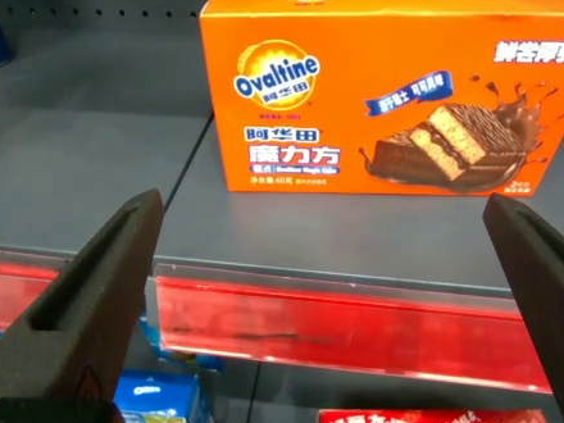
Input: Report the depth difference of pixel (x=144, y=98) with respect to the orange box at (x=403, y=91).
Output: 14.7 cm.
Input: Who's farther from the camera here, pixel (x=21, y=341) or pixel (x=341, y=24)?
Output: Pixel (x=341, y=24).
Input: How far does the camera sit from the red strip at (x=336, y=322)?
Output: 22.4 cm.
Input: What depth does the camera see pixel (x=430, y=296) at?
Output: 21.5 cm.
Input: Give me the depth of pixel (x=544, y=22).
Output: 19.2 cm.
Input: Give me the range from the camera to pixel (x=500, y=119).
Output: 22.8 cm.
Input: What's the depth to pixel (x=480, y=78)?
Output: 21.3 cm.
